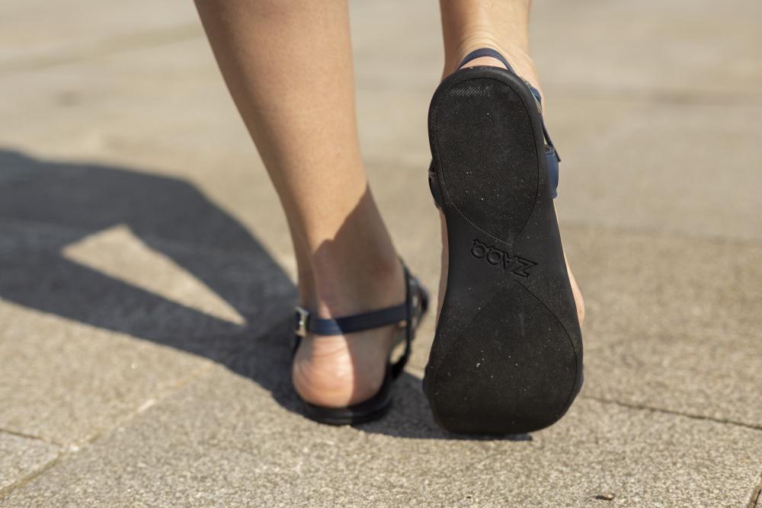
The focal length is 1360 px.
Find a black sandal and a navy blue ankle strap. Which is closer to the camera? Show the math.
Black sandal: pixel (500, 259), depth ≈ 82.6 cm
Navy blue ankle strap: pixel (372, 319), depth ≈ 96.5 cm
Compare the depths: 82.6 < 96.5
Answer: black sandal
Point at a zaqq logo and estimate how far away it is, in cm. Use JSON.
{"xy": [501, 259], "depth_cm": 82.6}
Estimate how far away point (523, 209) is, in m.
0.814
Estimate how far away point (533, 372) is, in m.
0.843
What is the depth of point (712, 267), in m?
1.220
